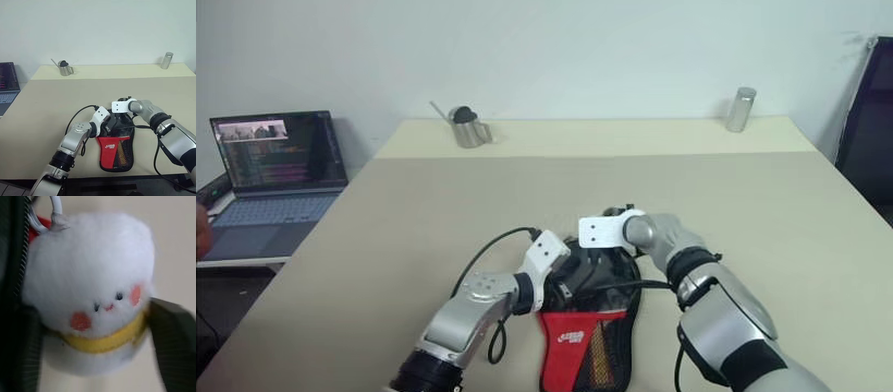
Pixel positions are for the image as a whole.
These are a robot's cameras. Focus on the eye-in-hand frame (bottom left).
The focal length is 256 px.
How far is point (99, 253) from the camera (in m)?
0.08
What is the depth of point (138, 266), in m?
0.09
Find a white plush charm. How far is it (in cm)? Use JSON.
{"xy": [89, 301], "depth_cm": 8.2}
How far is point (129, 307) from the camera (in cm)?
8.5
